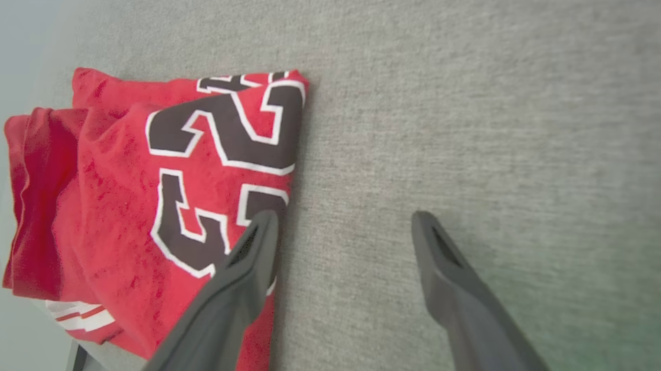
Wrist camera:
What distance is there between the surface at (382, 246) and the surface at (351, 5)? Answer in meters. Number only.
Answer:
0.103
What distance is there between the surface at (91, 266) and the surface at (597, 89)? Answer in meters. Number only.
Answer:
0.228
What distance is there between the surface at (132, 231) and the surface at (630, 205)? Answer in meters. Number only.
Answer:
0.197
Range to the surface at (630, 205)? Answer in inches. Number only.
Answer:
3.2
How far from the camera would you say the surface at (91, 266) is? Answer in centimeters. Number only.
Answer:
17.6
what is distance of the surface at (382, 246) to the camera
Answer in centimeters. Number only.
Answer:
11.9
